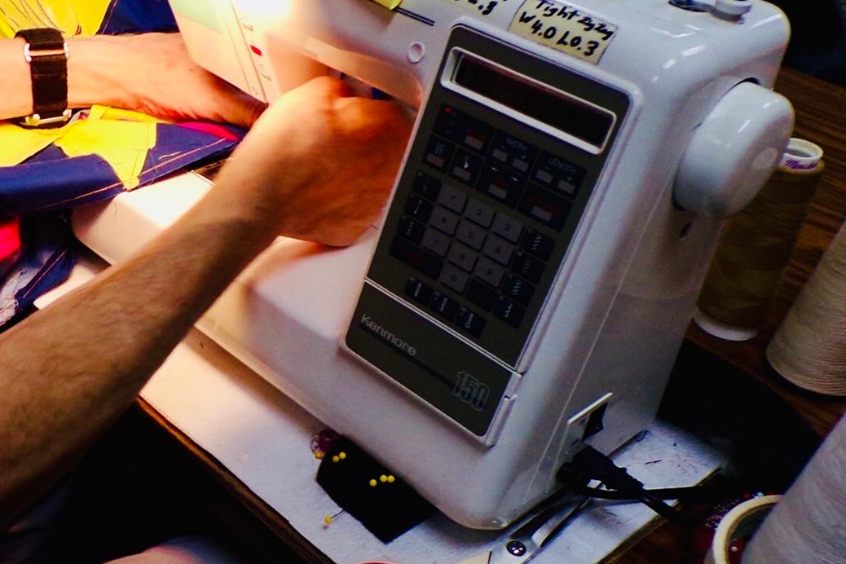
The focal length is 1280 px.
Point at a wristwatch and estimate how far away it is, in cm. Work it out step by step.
Pixel: (46, 77)
Edge pixels: (43, 28), (49, 127)
Span in the image = √((49 − 43)² + (127 − 28)²) = 99 px
True span ≈ 6.7 cm
Depth = focal length × true span / span in the image = 1280 × 6.7 / 99 = 86.6 cm
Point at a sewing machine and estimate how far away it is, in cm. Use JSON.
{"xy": [483, 183], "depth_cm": 64.4}
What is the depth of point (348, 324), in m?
0.704
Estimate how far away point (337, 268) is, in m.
0.749
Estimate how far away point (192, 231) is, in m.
0.693
